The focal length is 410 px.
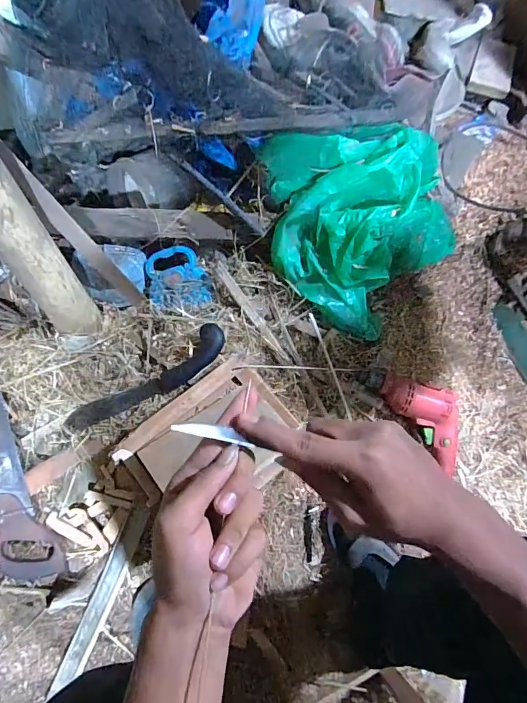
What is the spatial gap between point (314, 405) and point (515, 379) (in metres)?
0.408

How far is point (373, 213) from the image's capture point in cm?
73.8

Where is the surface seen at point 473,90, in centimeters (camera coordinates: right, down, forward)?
(52.2, -64.4, 110.8)

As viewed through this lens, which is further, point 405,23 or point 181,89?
point 405,23

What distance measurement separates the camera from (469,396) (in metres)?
0.824

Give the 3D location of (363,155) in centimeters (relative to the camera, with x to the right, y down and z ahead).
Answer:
(16.6, -32.3, 72.5)

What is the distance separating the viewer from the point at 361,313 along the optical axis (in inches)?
32.39

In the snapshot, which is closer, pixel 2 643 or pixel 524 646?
pixel 524 646

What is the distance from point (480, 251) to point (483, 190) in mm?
179

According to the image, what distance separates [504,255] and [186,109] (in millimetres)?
653

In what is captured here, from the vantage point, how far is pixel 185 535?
230mm

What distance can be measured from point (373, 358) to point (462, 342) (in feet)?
0.631

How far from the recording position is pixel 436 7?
43.42 inches

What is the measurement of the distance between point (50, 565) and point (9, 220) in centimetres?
57.4

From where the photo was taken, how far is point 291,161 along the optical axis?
0.772 metres

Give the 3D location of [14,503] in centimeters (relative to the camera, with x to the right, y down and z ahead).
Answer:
(-43.2, 26.4, 67.4)

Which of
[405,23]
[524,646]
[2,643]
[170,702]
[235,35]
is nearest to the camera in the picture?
[170,702]

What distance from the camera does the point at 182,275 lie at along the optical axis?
2.665 feet

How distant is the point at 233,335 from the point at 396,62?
0.734 metres

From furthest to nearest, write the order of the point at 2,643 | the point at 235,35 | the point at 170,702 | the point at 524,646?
1. the point at 235,35
2. the point at 2,643
3. the point at 524,646
4. the point at 170,702

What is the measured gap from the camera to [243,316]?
0.786 meters

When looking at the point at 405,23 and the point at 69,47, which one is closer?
the point at 69,47

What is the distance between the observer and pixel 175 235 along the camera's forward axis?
2.578 ft
